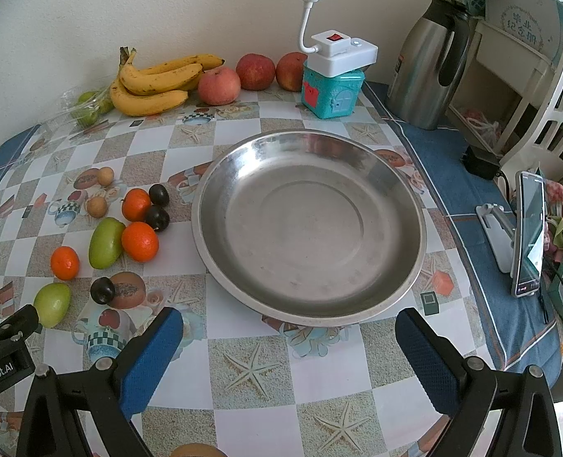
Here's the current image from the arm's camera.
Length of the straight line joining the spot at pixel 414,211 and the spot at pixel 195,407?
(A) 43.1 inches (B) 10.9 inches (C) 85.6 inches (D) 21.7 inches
(B)
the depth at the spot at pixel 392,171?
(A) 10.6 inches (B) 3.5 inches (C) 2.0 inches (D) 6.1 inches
(A)
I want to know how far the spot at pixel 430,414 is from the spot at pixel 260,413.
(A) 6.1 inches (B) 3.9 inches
(A)
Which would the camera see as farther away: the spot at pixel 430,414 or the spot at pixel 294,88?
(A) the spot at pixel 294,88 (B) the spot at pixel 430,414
(A)
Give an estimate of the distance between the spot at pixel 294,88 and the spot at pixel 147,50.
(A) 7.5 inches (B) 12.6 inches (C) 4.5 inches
(B)
